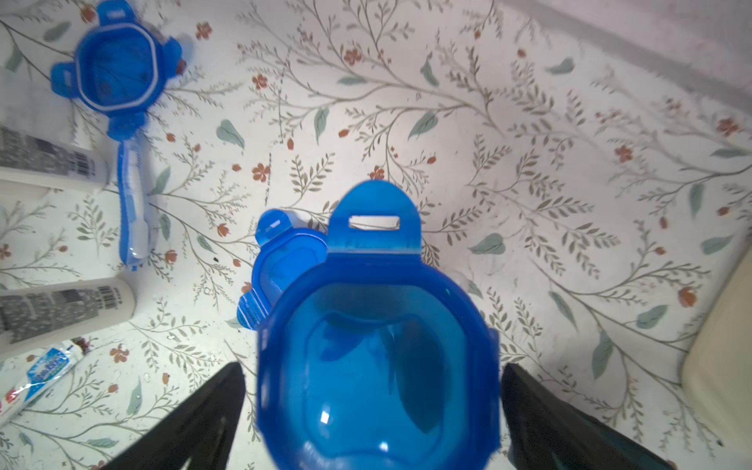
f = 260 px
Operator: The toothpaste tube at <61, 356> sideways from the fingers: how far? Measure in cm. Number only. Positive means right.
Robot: -28.2
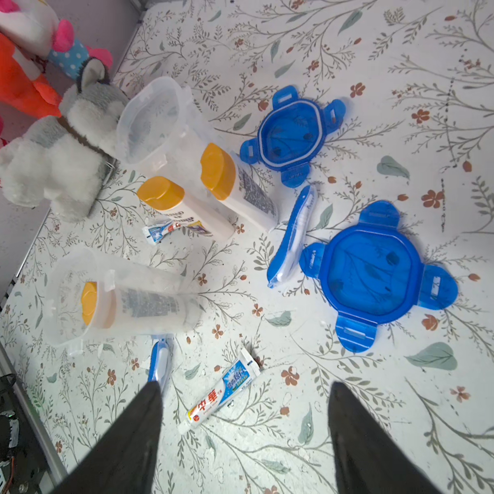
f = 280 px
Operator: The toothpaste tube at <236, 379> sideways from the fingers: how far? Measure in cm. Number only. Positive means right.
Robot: -1.1
